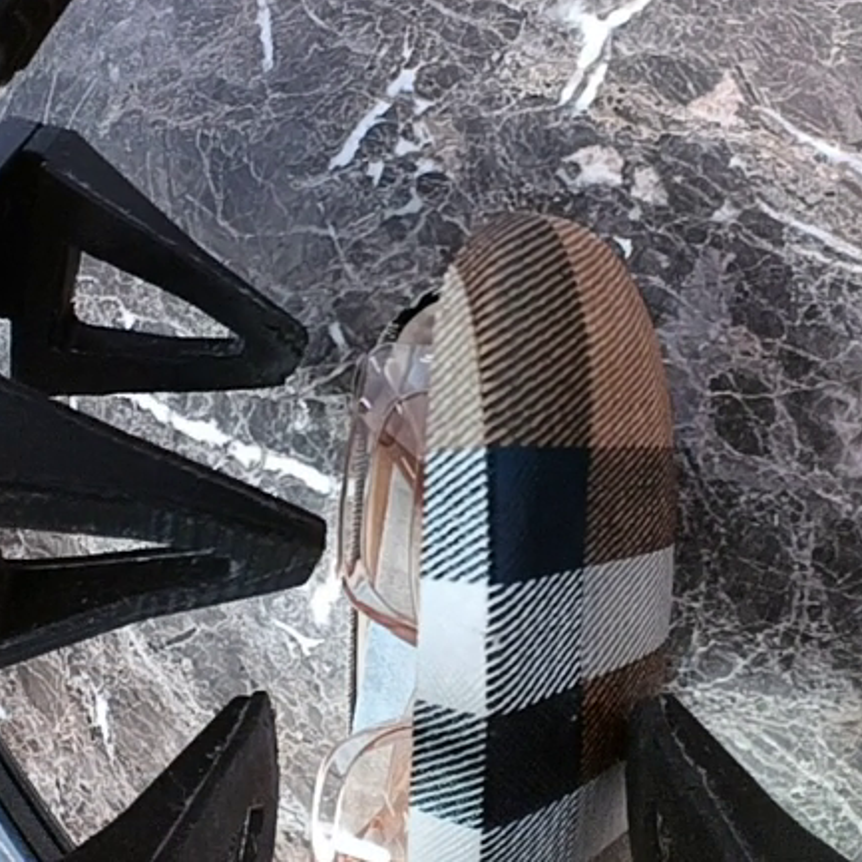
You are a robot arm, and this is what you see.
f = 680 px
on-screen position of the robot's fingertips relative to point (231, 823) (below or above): above
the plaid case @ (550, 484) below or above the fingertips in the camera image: above
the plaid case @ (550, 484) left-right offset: 1.1 centimetres right
